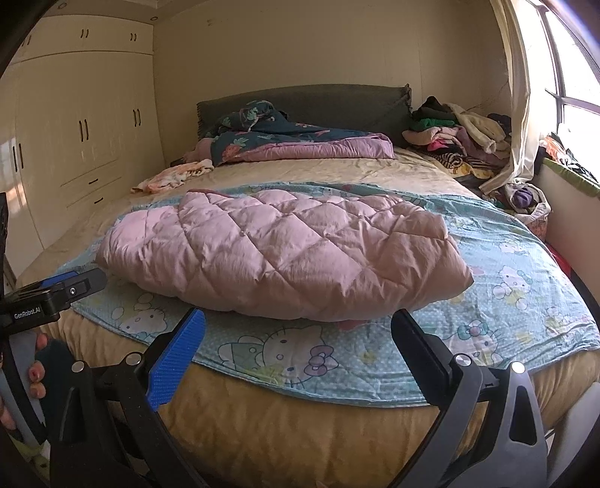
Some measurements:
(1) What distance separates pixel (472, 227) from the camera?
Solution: approximately 45.8 centimeters
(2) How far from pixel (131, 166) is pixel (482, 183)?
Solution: approximately 336.5 centimeters
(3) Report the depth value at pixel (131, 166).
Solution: approximately 196.8 centimeters
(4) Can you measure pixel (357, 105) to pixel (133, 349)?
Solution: approximately 222.7 centimeters
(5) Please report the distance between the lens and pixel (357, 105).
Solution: approximately 176.4 centimeters
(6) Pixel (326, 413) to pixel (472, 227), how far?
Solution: approximately 54.0 centimeters
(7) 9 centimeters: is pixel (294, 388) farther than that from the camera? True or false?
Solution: true
